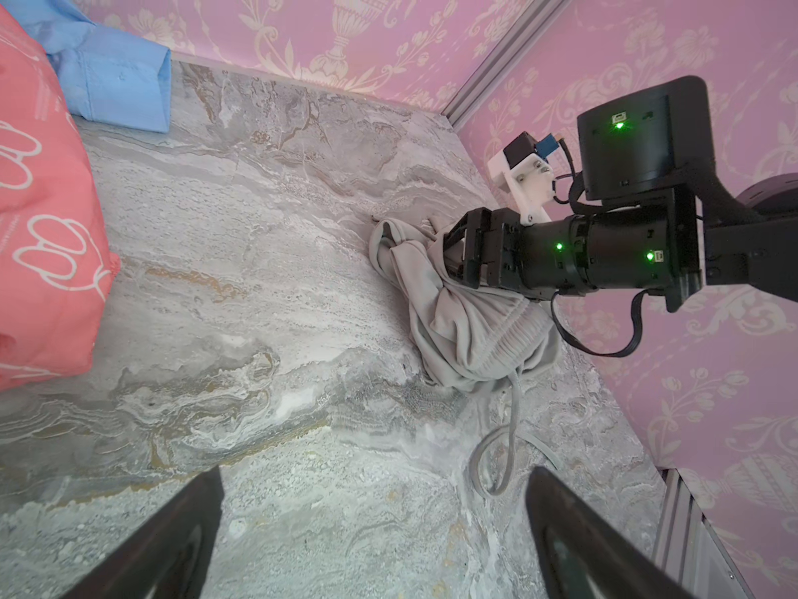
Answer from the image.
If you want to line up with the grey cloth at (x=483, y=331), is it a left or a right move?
Hmm, right.
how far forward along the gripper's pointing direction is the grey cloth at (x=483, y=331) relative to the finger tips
21.0cm forward.
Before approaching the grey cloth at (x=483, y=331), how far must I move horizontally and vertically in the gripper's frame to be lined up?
It's 10.7cm right and 8.7cm down.
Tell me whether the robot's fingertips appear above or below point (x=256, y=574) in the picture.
The robot's fingertips appear above point (x=256, y=574) in the picture.
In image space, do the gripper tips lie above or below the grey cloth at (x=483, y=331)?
The gripper tips appear below the grey cloth at (x=483, y=331) in the picture.
